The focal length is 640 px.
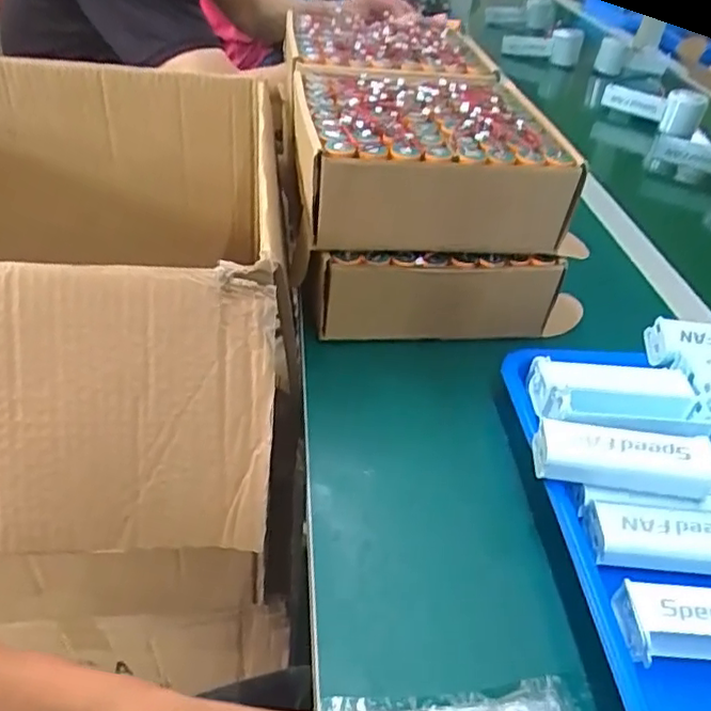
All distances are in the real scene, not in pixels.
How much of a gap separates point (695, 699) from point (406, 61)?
0.531 m

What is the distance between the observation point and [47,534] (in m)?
0.391

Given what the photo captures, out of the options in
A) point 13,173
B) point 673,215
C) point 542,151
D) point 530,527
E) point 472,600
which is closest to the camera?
point 472,600

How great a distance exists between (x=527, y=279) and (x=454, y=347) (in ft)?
0.274

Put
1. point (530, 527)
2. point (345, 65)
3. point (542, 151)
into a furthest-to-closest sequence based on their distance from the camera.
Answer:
point (345, 65) > point (542, 151) > point (530, 527)

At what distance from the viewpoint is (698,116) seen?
0.931 m

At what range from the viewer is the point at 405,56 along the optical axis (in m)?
0.599

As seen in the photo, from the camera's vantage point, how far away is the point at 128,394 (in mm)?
386

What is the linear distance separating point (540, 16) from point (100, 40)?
2.875 ft

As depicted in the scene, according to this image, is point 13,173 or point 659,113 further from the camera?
point 659,113

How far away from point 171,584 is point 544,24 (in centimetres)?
129.6

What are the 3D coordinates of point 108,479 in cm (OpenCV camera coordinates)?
(-15.1, 7.6, 38.8)

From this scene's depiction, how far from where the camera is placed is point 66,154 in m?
0.674

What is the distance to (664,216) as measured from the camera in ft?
2.933

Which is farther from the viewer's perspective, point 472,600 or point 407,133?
point 407,133

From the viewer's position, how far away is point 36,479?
0.383 meters

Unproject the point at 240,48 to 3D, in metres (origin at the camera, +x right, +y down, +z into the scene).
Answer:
(-0.266, -0.712, 1.480)

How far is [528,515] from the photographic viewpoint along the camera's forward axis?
0.415 m

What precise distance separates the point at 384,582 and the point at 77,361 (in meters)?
0.224

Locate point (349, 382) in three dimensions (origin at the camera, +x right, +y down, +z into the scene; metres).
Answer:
(-0.004, 0.021, 0.482)

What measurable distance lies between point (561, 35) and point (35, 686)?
3.974 ft

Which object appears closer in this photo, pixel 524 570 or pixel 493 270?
pixel 524 570

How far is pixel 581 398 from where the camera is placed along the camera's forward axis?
396mm
